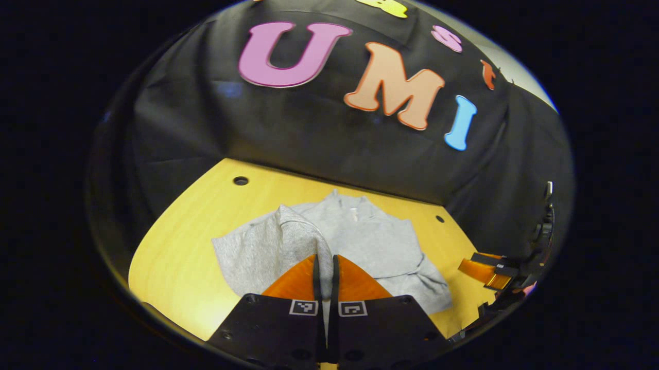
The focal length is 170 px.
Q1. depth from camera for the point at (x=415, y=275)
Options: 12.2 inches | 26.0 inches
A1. 12.2 inches

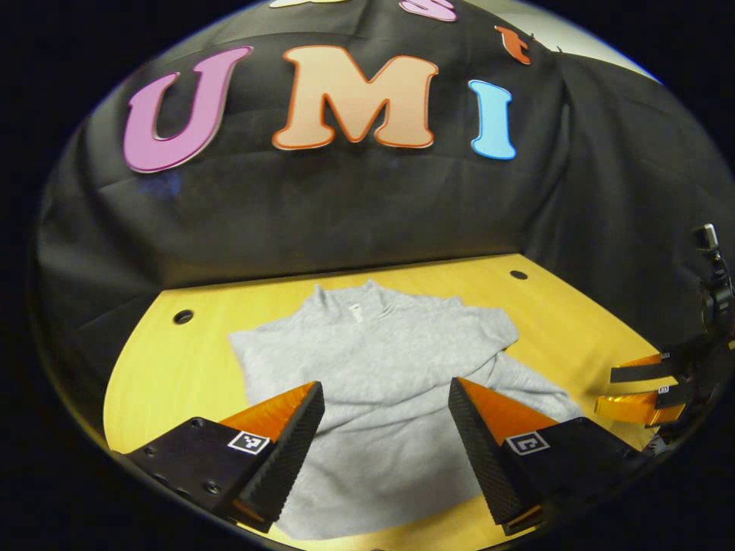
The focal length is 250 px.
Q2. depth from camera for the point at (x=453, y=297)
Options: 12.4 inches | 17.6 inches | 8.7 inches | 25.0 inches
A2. 17.6 inches

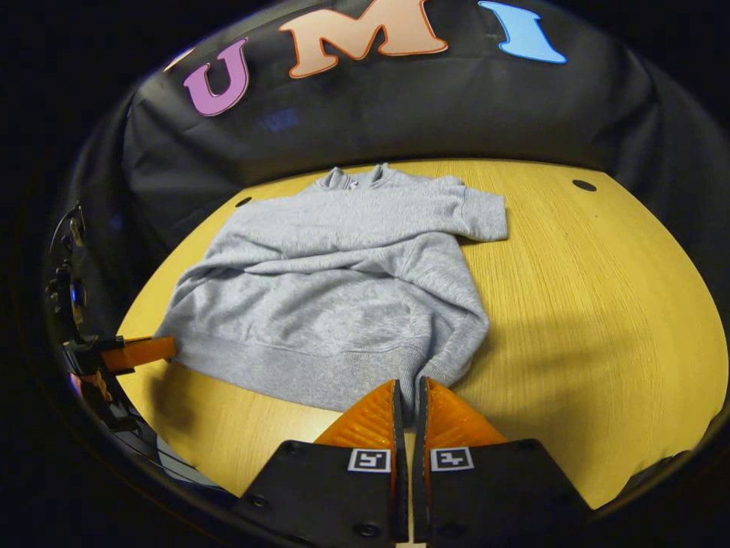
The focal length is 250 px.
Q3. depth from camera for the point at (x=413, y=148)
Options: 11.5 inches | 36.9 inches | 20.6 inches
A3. 20.6 inches

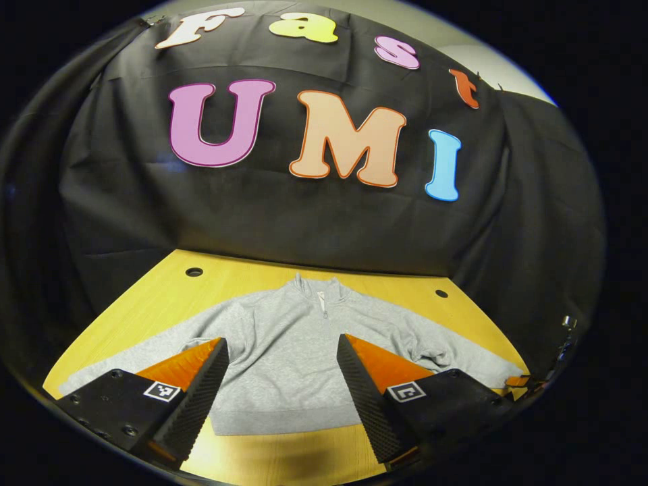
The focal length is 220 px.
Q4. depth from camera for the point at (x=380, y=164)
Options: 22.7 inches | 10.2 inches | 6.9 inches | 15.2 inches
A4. 22.7 inches

